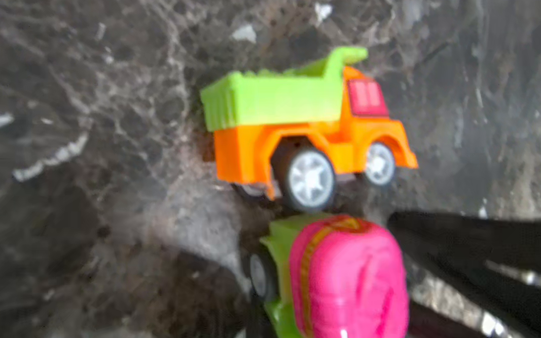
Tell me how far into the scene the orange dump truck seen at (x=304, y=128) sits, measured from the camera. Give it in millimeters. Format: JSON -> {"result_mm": 79}
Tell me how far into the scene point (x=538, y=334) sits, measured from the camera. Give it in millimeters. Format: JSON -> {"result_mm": 114}
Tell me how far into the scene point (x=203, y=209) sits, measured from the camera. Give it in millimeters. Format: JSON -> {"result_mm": 96}
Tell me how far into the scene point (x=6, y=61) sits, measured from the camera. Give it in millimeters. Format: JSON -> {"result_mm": 68}
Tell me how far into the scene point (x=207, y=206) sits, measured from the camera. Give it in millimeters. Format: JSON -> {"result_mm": 97}
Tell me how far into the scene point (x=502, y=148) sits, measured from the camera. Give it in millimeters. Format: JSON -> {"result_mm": 164}
